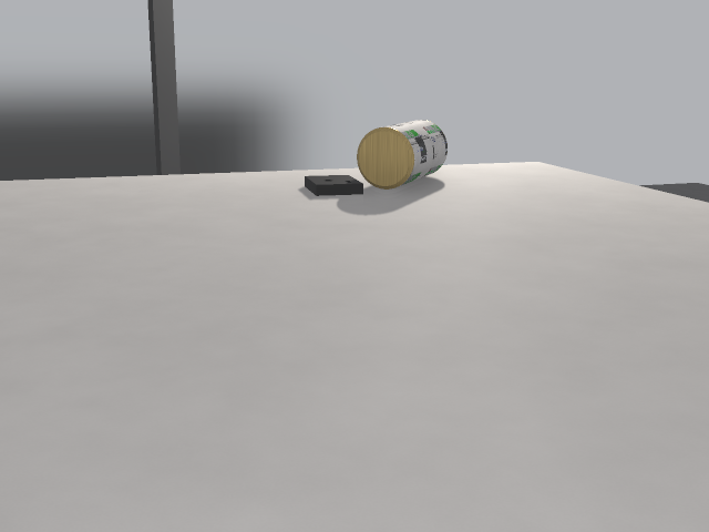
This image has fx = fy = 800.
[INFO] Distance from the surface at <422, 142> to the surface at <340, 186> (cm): 11.3
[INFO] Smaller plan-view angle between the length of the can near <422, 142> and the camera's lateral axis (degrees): 66
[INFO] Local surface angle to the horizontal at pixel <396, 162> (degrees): 90
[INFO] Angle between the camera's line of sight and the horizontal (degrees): 15
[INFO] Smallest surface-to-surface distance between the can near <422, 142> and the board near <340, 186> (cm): 1.0
